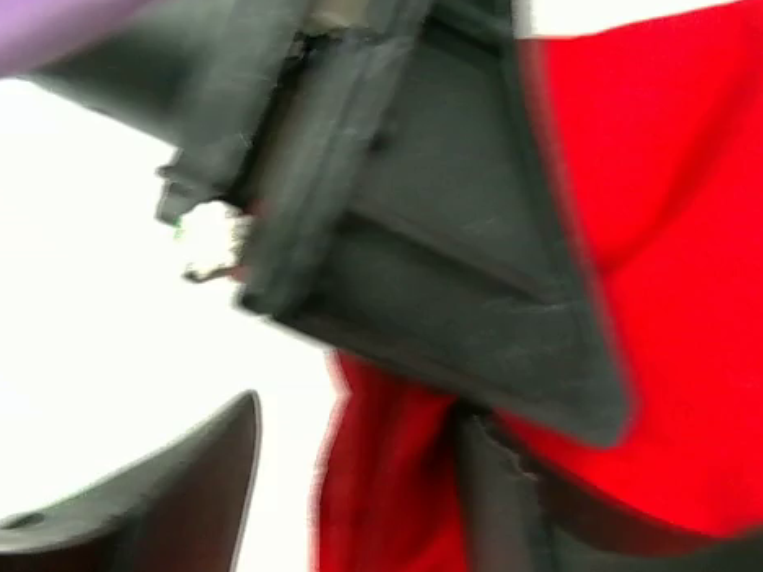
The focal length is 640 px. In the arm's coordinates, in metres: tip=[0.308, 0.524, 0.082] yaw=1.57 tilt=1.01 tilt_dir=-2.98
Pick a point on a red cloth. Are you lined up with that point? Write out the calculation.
Red cloth: pixel (731, 132)
Spot straight below the gripper: (395, 409)
Gap right in the picture ≈ 0.092 m
Gap up in the picture ≈ 0.074 m
Picture right, in the arm's axes = (cos(yaw), sin(yaw)) = (cos(1.57), sin(1.57)) = (0.001, 1.000)
Picture up, in the arm's axes = (-sin(yaw), cos(yaw)) = (-1.000, 0.001)
Move = gap right × picture right + gap up × picture up = 0.092 × (0.001, 1.000) + 0.074 × (-1.000, 0.001) = (-0.074, 0.092) m
New position = tip + move = (0.308, 0.524) + (-0.074, 0.092) = (0.234, 0.616) m
Length of the move = √((-0.074)² + 0.092²) = 0.118 m
Lined up (within 0.02 m)? 0.118 ≥ 0.02, so no
